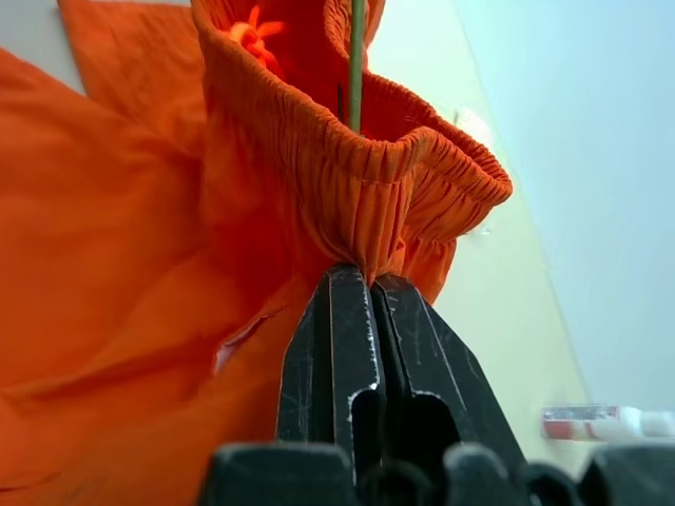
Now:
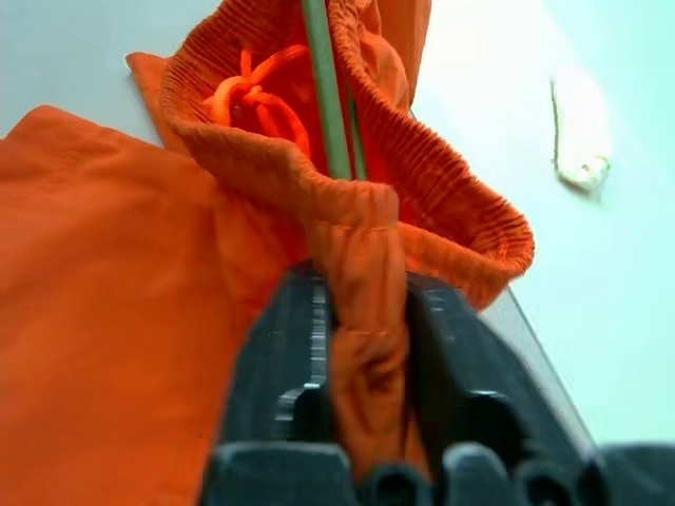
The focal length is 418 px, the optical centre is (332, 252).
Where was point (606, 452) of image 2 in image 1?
on the gripper
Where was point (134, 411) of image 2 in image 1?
[28, 349]
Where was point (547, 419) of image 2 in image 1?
on the gripper
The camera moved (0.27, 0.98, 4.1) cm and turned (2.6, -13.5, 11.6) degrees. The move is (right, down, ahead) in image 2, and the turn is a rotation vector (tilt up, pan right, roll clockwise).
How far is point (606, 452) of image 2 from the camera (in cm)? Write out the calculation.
Match in image 1: it moves with the camera, so can't triangulate
Depth ≈ 5.4 cm
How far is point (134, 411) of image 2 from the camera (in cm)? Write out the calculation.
Match in image 1: (28, 349)
Lens distortion: small
With the camera's turn undone = (28, 349) rotated by (-2.6, 13.5, -11.6) degrees = (179, 400)
Parallax in x = 179 - 134 = 45 px
Pixels from centre = 179 - 332 = -153 px
Depth = (focal length × move right - pixels from centre × move ahead) / parallax = (418 × 0.27 - (-153) × 4.1) / 45 = (112.86 - (-627.3)) / 45 = 740.16 / 45 = 16.4 cm
